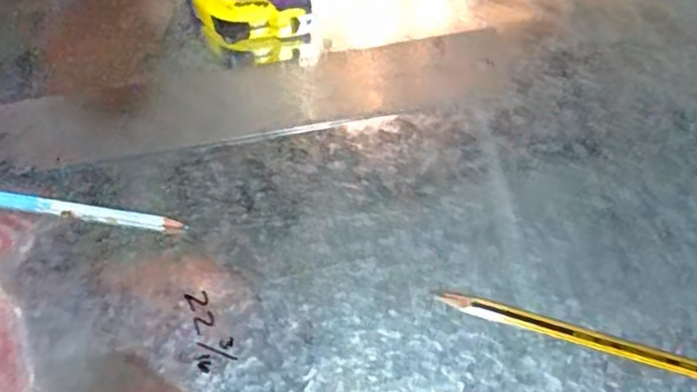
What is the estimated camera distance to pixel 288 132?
0.370m

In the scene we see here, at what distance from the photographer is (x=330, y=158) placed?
1.209 feet

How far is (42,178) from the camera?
350mm

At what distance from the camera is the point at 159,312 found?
344 millimetres

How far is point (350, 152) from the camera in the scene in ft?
1.214

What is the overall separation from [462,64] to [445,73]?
1.1 cm

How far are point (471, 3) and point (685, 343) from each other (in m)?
0.223

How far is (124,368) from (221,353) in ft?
0.172

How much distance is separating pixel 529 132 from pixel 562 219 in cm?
5.3

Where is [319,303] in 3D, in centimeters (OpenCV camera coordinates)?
(-1.6, 5.8, 34.9)

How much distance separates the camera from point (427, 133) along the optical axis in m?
0.376

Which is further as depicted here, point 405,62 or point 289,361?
point 405,62

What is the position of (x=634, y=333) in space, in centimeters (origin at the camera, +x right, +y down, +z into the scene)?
(15.2, 7.3, 35.6)

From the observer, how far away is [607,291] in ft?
1.188

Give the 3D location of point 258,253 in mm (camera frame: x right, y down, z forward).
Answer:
(-49, 32, 354)

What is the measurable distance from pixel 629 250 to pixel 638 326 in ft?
0.135

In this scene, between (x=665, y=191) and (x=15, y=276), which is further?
(x=665, y=191)

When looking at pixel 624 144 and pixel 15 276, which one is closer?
pixel 15 276

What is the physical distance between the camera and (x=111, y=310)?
34.3cm

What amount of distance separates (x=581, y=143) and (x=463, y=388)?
154mm

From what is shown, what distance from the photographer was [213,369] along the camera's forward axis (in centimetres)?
33.9
